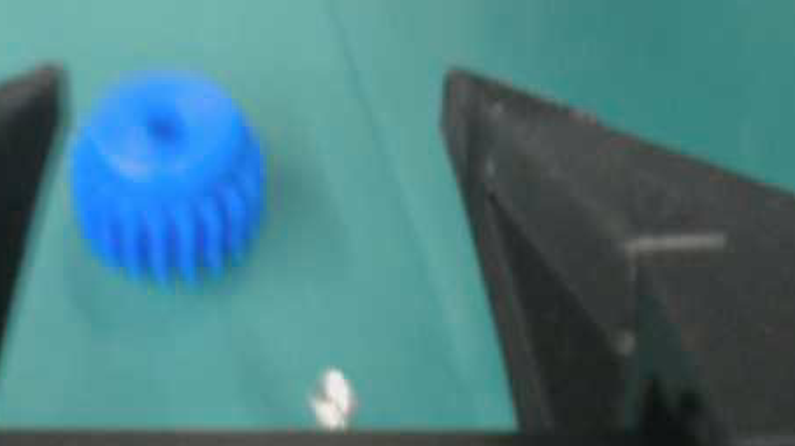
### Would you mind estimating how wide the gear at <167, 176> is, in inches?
2.6 in

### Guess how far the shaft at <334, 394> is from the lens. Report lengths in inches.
12.0 in

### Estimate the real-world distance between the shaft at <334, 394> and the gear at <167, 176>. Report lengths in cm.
8.9 cm

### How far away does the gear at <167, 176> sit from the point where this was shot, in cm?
35.8 cm

